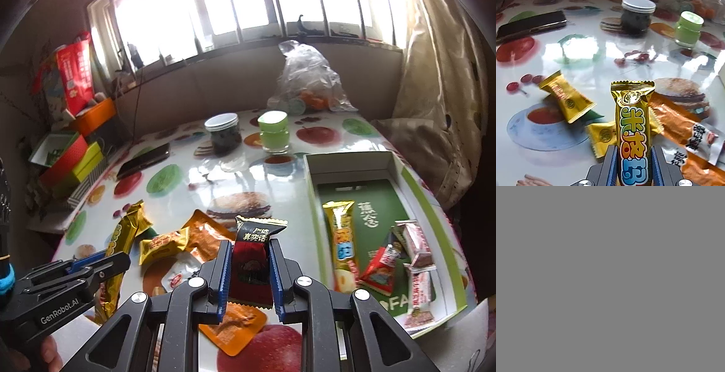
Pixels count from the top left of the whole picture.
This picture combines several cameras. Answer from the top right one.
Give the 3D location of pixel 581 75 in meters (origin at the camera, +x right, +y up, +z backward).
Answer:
(-0.042, 0.026, -0.257)

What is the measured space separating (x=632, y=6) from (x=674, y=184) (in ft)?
1.065

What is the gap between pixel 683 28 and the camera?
31.4 centimetres

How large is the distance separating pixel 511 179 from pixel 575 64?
188mm

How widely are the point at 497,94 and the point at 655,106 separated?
22.6cm

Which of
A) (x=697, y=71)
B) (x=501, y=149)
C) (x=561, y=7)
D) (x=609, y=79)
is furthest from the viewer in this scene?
(x=561, y=7)

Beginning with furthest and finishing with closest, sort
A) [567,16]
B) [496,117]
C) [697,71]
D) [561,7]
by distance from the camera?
1. [561,7]
2. [567,16]
3. [697,71]
4. [496,117]

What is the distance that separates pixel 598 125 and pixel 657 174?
11.3cm

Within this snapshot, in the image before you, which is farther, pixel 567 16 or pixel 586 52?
pixel 567 16

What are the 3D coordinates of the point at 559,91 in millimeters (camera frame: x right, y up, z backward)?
(-62, 2, -210)

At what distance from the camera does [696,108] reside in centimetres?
23.1

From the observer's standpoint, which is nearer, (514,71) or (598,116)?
(598,116)

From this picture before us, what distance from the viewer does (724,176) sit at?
160 millimetres

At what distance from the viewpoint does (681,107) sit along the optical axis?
0.215 metres

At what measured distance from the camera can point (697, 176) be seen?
0.159 metres

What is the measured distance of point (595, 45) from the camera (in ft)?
1.014

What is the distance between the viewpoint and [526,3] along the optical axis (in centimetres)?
45.0

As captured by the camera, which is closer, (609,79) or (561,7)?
(609,79)

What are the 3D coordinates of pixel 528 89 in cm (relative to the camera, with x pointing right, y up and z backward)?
(-11.8, 0.6, -23.3)

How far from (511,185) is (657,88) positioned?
9.02 inches

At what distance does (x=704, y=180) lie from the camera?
0.157m

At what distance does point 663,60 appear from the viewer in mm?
299

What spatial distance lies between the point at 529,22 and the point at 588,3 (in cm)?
18.2
